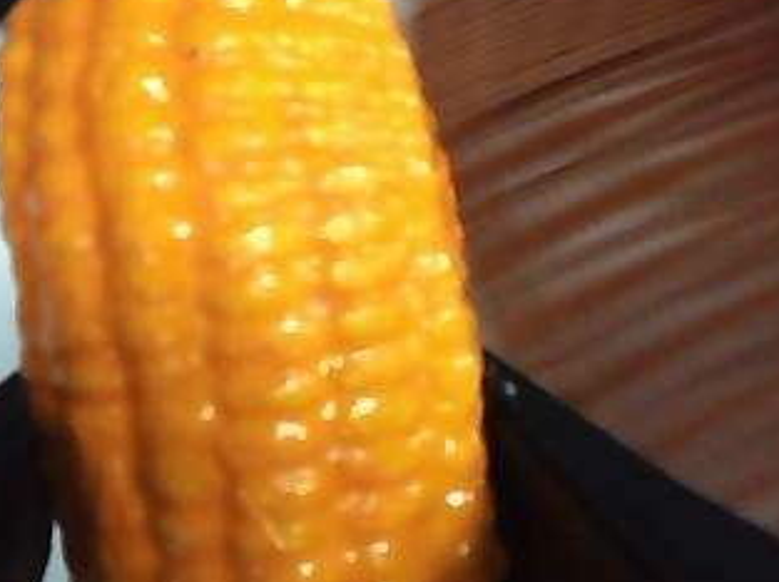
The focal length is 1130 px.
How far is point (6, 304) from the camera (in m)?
0.412
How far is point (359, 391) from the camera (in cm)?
9.9
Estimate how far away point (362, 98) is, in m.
0.108
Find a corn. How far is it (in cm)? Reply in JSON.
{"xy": [250, 329], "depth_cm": 9.7}
